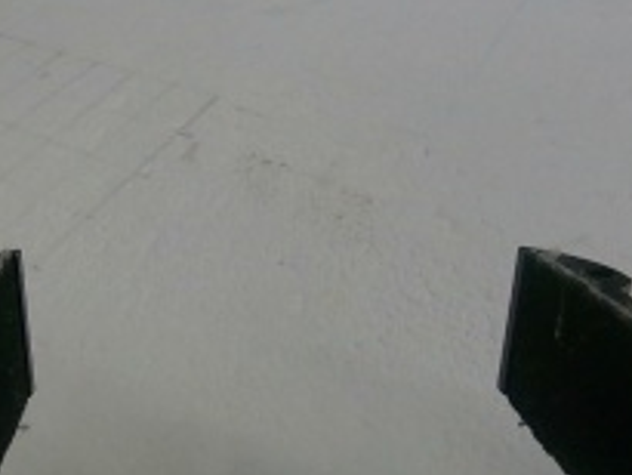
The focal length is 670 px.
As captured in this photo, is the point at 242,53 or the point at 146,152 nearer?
the point at 146,152

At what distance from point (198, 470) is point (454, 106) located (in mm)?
151

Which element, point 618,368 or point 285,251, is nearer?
point 618,368

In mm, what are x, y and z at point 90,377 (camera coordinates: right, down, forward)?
(-55, 34, 156)

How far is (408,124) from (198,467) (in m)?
0.135

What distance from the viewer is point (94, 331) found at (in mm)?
166

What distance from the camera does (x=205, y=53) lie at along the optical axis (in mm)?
264

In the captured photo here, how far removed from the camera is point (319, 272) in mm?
182

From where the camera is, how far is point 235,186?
0.679 feet

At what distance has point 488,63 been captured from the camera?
256 millimetres

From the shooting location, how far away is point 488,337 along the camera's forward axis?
168mm

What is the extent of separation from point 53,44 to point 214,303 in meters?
0.163

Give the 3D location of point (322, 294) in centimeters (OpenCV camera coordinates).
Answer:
(0.1, 1.5, 17.7)

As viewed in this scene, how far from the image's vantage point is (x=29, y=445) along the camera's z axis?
14.2 centimetres

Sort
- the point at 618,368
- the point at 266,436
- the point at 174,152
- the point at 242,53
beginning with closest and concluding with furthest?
1. the point at 618,368
2. the point at 266,436
3. the point at 174,152
4. the point at 242,53

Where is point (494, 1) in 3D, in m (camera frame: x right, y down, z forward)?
(0.069, -0.094, 0.289)

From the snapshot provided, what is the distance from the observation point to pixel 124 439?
0.145 m

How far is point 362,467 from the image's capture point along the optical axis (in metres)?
0.143

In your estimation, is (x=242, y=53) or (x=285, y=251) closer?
(x=285, y=251)

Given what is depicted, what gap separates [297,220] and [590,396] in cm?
11.7

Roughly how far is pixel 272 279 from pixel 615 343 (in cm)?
10.6

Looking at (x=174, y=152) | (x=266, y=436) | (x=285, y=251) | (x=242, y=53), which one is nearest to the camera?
(x=266, y=436)

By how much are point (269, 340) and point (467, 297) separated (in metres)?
0.051
